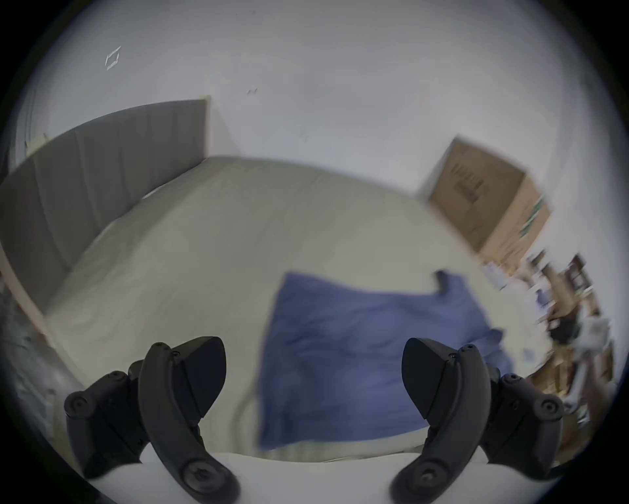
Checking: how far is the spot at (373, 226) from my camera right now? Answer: Approximately 0.648 metres.
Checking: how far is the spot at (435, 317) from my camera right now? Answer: Approximately 0.389 metres.
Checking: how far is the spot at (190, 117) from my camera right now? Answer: Approximately 0.611 metres.
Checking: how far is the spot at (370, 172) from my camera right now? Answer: Approximately 1.050 metres.
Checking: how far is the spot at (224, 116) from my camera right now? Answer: Approximately 0.804 metres.
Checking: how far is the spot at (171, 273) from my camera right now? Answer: Approximately 0.313 metres.
